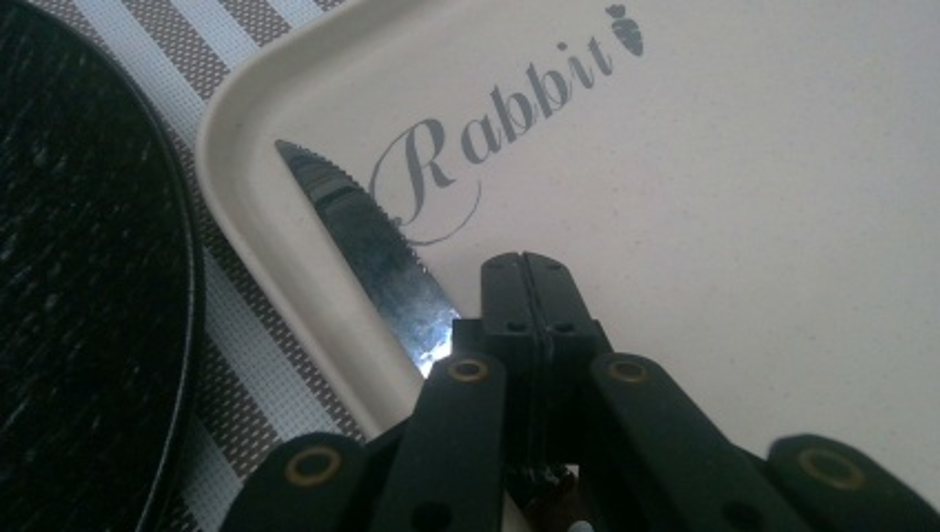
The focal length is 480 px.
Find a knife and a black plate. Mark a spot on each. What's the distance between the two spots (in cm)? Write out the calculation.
Knife: pixel (400, 284), depth ~ 11.6 cm
Black plate: pixel (98, 249), depth ~ 10.3 cm
Offset across the image ~ 6.4 cm
Depth offset = 11.6 - 10.3 = 1.3 cm
Total distance = sqrt(offset across the image**2 + depth offset**2) = sqrt(6.4**2 + 1.3**2) = 6.5 cm
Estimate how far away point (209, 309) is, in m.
0.12
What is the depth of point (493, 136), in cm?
13.2
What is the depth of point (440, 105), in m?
0.14
